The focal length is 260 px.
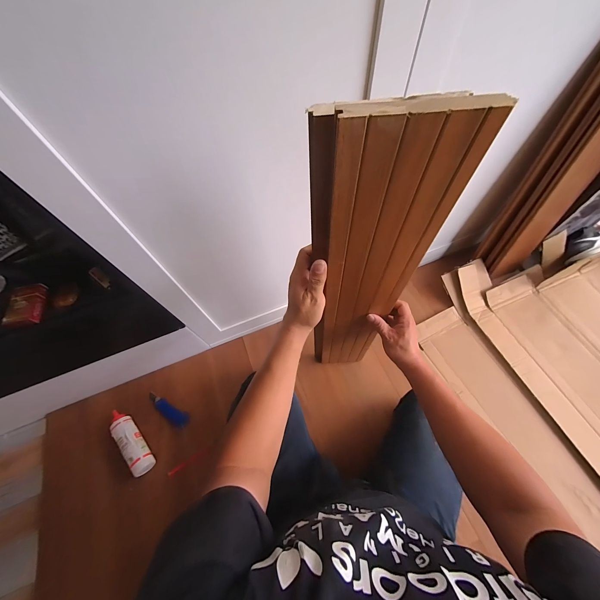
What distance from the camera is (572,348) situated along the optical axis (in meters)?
0.857

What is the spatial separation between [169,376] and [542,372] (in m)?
1.232

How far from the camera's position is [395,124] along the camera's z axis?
0.661 feet

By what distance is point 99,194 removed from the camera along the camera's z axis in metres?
0.381

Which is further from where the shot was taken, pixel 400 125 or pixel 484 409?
pixel 484 409

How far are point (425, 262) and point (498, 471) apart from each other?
84.3 centimetres

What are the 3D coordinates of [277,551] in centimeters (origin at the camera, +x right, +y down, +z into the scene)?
(-2.1, 23.8, 24.4)

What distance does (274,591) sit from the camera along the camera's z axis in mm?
199

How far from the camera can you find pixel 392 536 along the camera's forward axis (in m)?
0.296

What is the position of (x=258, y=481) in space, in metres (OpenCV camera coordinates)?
(-0.060, 0.265, 0.377)

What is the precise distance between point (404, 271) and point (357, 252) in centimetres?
9.8

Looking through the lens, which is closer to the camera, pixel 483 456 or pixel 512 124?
pixel 483 456

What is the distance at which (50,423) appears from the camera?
857 millimetres

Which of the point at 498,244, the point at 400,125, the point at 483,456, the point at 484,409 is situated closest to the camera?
the point at 400,125

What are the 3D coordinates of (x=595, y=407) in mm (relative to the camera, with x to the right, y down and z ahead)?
(888, 323, 775)

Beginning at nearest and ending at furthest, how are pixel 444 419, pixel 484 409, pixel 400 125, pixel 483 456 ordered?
1. pixel 400 125
2. pixel 483 456
3. pixel 444 419
4. pixel 484 409

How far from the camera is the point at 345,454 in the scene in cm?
74.8

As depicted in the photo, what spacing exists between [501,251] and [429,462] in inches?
29.09

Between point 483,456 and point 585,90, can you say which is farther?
point 585,90

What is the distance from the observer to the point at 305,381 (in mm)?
851

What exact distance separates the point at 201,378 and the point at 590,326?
1.336m

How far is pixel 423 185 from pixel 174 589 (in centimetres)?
39.8

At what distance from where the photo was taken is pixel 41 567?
0.691m
